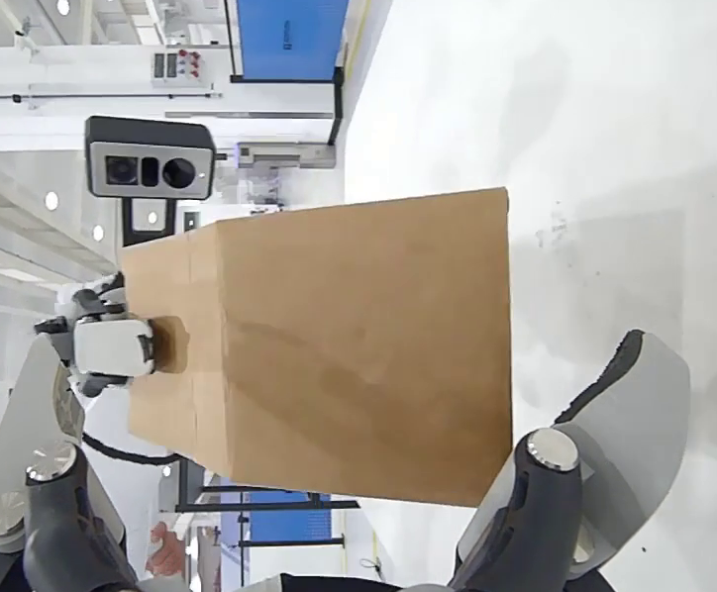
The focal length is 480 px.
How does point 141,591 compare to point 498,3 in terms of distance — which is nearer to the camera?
point 141,591

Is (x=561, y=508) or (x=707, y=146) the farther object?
(x=707, y=146)

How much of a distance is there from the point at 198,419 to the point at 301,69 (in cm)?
363.3

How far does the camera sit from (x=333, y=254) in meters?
0.129

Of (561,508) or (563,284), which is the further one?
(563,284)

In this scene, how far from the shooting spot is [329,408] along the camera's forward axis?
13.1cm

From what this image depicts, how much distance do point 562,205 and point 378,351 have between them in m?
0.134

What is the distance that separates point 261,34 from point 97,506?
3.527 metres

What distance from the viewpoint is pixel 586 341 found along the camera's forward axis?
200 millimetres

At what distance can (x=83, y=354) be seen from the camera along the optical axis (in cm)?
18.6

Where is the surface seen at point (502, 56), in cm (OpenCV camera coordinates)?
(7.9, -13.4, 26.8)

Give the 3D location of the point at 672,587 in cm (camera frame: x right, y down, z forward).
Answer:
(10.1, 9.4, 15.1)

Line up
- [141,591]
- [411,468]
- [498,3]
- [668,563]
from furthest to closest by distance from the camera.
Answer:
[498,3], [668,563], [411,468], [141,591]

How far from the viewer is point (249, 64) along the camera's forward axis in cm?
328.8

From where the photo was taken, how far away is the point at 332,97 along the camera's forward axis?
11.432 ft

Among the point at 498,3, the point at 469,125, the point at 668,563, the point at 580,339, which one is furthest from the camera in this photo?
the point at 469,125

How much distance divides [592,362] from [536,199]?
8.5cm

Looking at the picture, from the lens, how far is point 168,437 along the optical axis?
164 mm

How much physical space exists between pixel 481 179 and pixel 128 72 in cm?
380.9

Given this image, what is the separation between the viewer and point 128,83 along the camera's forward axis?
3.283m

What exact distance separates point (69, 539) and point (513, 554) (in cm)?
6.6

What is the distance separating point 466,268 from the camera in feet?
0.404

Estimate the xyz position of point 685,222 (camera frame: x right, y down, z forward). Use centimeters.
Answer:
(10.0, -2.3, 14.9)
